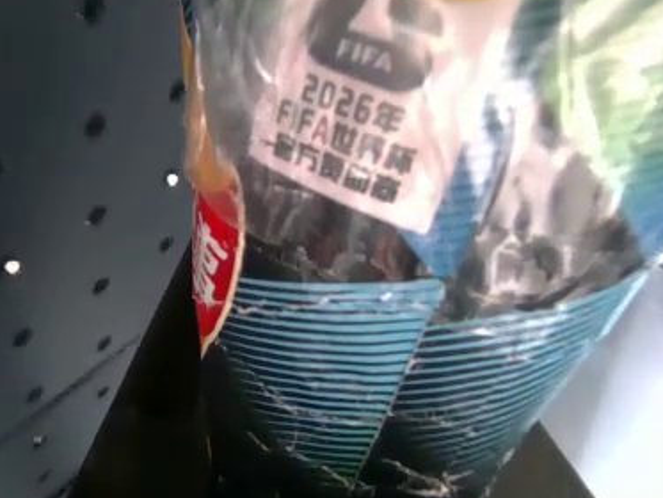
Prompt: Depth reading at the point at (6, 66)?
Response: 0.09 meters

Prompt: I'm trying to tell which is farther from the camera, the point at (13, 249) or the point at (31, 482).
Response: the point at (31, 482)

Prompt: Please report the distance between the lens and the point at (32, 118).
Response: 0.10 meters

Prompt: What's the camera depth reading for the point at (610, 434)?
Response: 0.30 meters

